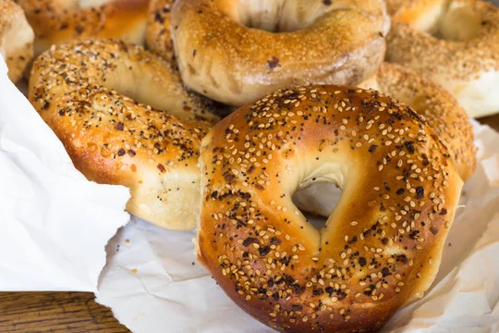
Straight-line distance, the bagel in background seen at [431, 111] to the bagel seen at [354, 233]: 11.0 cm.
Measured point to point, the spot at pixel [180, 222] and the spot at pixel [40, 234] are 6.2 cm apart.
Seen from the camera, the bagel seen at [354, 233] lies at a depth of 30.7 cm.
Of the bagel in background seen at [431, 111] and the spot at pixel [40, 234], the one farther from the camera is the bagel in background seen at [431, 111].
